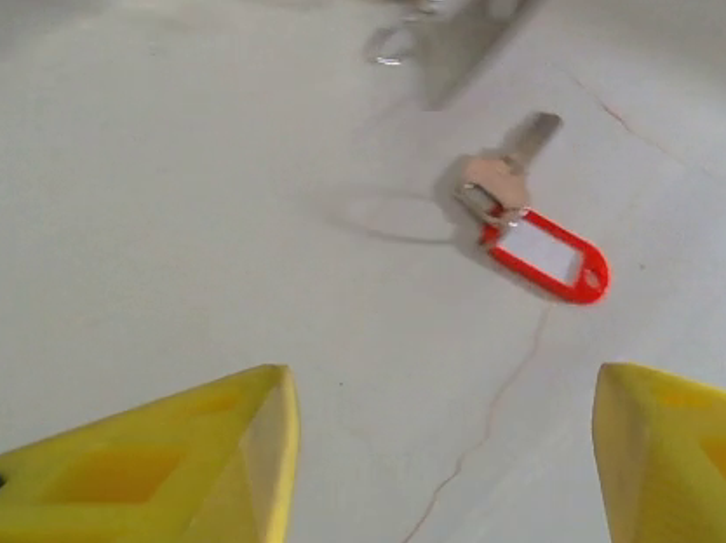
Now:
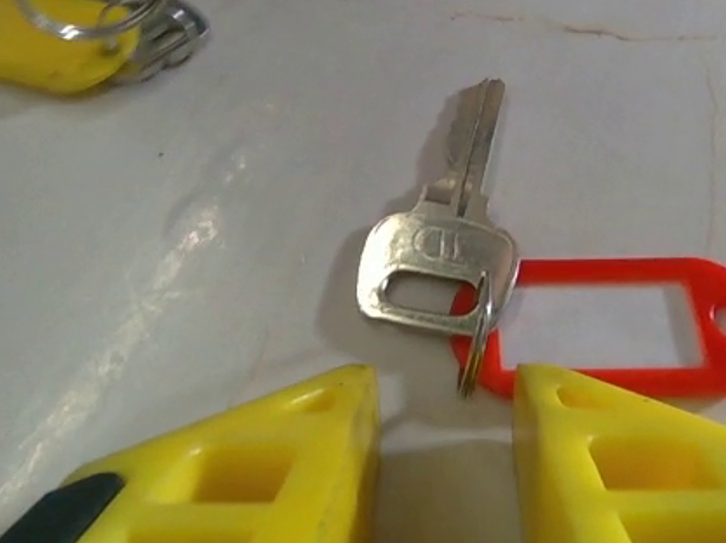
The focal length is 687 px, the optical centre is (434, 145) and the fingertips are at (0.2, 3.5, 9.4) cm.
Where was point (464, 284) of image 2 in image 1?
[499, 205]
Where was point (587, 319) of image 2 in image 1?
[540, 246]
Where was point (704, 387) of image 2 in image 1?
[566, 295]
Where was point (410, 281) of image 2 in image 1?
[478, 190]
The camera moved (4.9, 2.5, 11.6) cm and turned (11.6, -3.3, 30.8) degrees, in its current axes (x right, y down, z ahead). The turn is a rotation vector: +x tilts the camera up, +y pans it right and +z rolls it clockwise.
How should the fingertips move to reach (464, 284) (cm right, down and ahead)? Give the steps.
Match in image 1: (499, 205)
Lens distortion: small
With the camera's turn undone = (499, 205) rotated by (-11.6, 3.3, -30.8) degrees = (600, 289)
Disparity in x = 600 − 464 = 136 px
Pixels from centre = 600 − 434 = 166 px
Depth = (focal length × move right − pixels from centre × move ahead) / disparity = (687 × 4.9 − 166 × 11.6) / 136 = (3366.3 − 1925.6) / 136 = 1440.7 / 136 = 10.6 cm
Right of the camera = (x − centre x) × depth / focal length = (464 − 434) × 10.6 / 687 = 0.5 cm
Down from the camera = (y − centre y) × depth / focal length = (284 − 145) × 10.6 / 687 = 2.1 cm
From the fingertips = (right, down, depth) − fingertips = (0.5, 2.1, 10.6) − (0.2, 3.5, 9.4) = (0.3, -1.4, 1.2) cm
If I closed now, would that point be between the fingertips? no
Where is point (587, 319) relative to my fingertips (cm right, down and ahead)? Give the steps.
Match in image 1: (540, 246)
Lens distortion: small
With the camera's turn undone = (540, 246) rotated by (-11.6, 3.3, -30.8) degrees = (661, 305)
Disparity in x = 661 − 587 = 74 px
Pixels from centre = 661 − 434 = 227 px
Depth = (focal length × move right − pixels from centre × move ahead) / disparity = (687 × 4.9 − 227 × 11.6) / 74 = (3366.3 − 2633.2) / 74 = 733.1 / 74 = 9.9 cm
Right of the camera = (x − centre x) × depth / focal length = (587 − 434) × 9.9 / 687 = 2.2 cm
Down from the camera = (y − centre y) × depth / focal length = (319 − 145) × 9.9 / 687 = 2.5 cm
From the fingertips = (right, down, depth) − fingertips = (2.2, 2.5, 9.9) − (0.2, 3.5, 9.4) = (2.0, -1.0, 0.5) cm
If I closed now, would that point be between the fingertips? maybe
